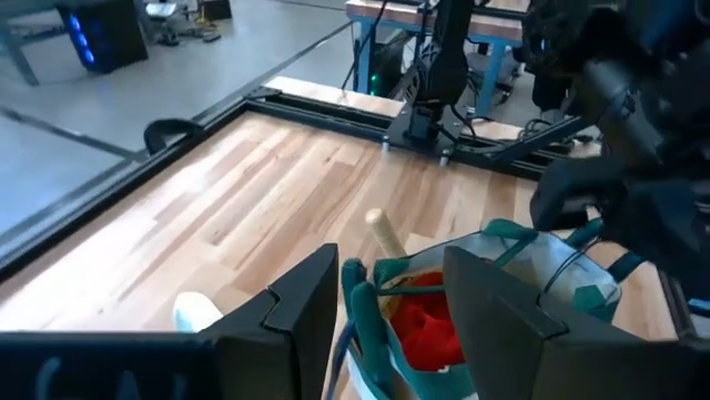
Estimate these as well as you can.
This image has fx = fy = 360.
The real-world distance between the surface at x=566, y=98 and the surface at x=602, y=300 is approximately 162 mm.
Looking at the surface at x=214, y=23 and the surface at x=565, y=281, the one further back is the surface at x=214, y=23.
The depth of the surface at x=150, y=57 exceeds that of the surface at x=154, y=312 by 3277 mm.
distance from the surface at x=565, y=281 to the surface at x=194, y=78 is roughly 3649 mm
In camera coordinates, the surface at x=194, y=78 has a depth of 3296 mm.
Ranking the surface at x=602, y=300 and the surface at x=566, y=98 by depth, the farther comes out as the surface at x=566, y=98.
